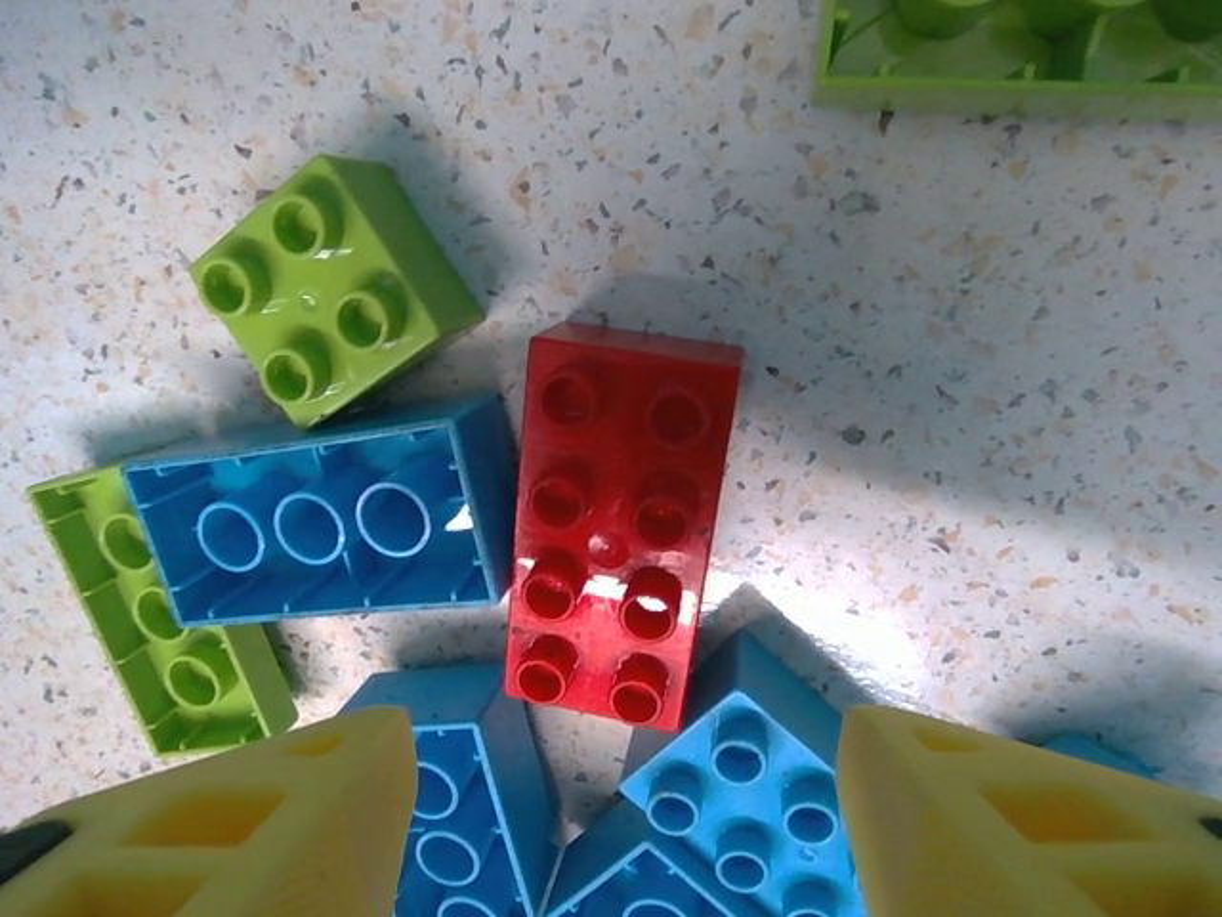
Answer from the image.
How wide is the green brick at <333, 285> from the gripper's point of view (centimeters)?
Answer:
About 3.5 centimeters
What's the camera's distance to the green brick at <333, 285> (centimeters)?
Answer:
About 11.3 centimeters
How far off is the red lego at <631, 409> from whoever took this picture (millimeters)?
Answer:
About 110 millimeters
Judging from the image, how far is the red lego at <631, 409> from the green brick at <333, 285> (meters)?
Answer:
About 0.049 meters
